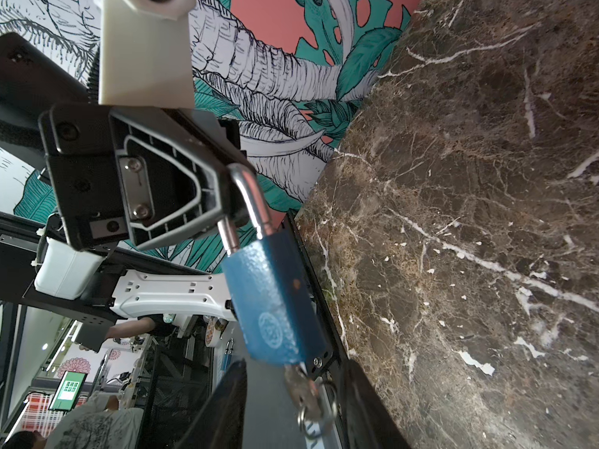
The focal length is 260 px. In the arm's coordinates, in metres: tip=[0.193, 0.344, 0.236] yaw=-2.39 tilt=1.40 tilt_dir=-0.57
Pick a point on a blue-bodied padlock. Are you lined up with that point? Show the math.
Blue-bodied padlock: pixel (263, 269)
Going straight down, the gripper lands at: (553, 435)
Error right in the picture ≈ 0.031 m (measured parallel to the ground, though from here the point appears left of the landing spot)
Error up in the picture ≈ 0.012 m
Picture right, in the arm's axes = (cos(yaw), sin(yaw)) = (cos(-2.39), sin(-2.39)) = (-0.731, -0.683)
Picture up, in the arm's axes = (-sin(yaw), cos(yaw)) = (0.683, -0.731)
Move = error right * picture right + error up * picture up = 0.031 * (-0.731, -0.683) + 0.012 * (0.683, -0.731) = (-0.014, -0.030) m
Target = tip + move = (0.193, 0.344) + (-0.014, -0.030) = (0.179, 0.314) m
Distance to move = sqrt((-0.014)^2 + (-0.030)^2) = 0.033 m
Lined up (within 0.02 m)? 0.033 >= 0.02, so no
